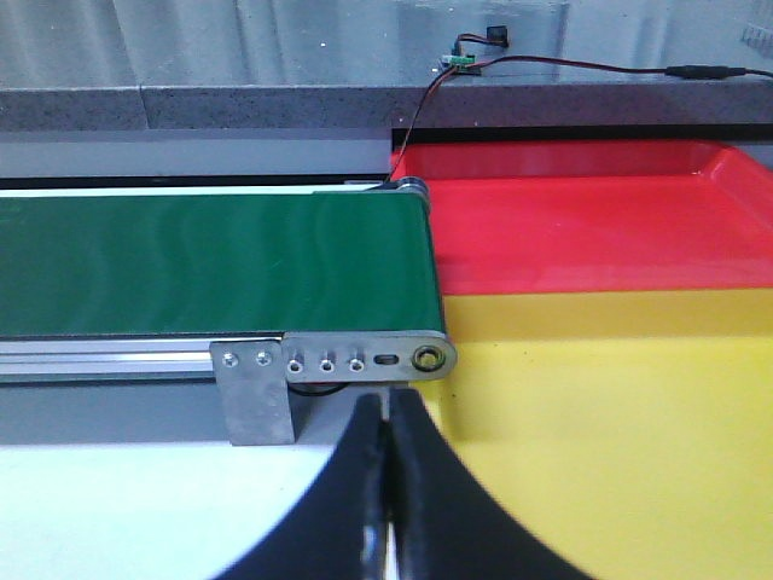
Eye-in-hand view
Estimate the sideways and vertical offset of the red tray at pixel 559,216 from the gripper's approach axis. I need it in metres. In the gripper's own frame, pointing the fingers straight at the red tray at pixel 559,216 calls for a shift of 0.147 m to the right and 0.062 m down.
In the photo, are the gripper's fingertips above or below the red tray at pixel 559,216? The gripper's fingertips appear below the red tray at pixel 559,216 in the photo.
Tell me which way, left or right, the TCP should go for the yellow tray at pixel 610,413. Going by the photo, right.
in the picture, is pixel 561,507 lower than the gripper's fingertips Yes.
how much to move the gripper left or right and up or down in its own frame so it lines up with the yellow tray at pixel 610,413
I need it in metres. Move the gripper 0.119 m to the right and 0.112 m down.
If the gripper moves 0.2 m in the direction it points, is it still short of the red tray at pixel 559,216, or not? Yes.
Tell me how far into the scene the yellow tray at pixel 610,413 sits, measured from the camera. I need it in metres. Close to 0.324 m.
